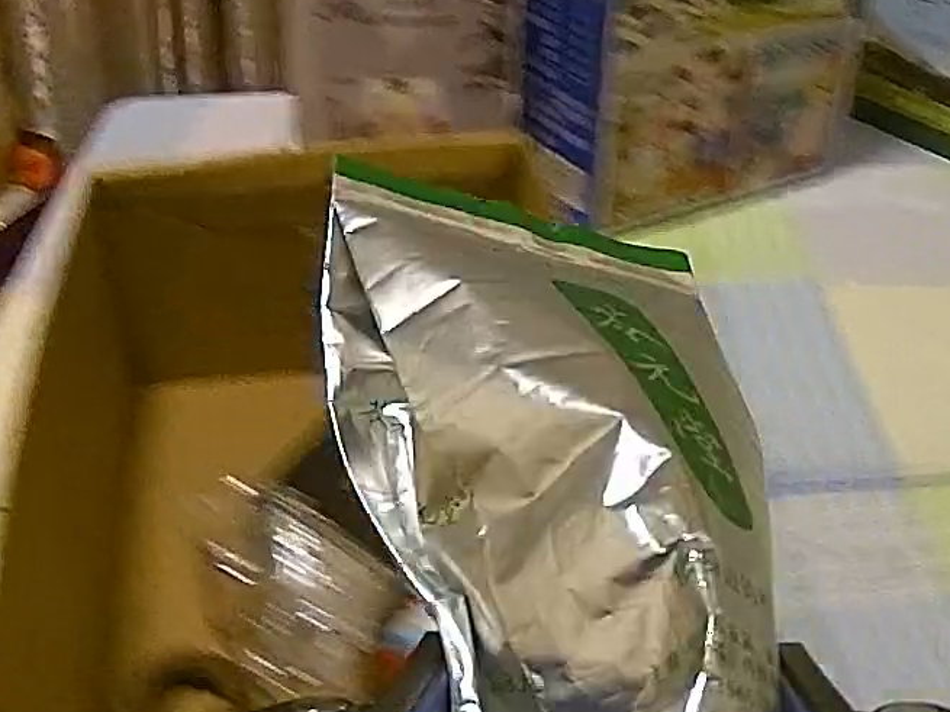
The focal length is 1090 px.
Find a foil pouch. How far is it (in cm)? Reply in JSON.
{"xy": [563, 498], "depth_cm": 14.5}
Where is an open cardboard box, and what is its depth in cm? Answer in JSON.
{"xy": [186, 295], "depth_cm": 50.4}
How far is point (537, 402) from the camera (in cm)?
15.2
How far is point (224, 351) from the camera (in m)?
0.529
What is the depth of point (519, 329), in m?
0.160
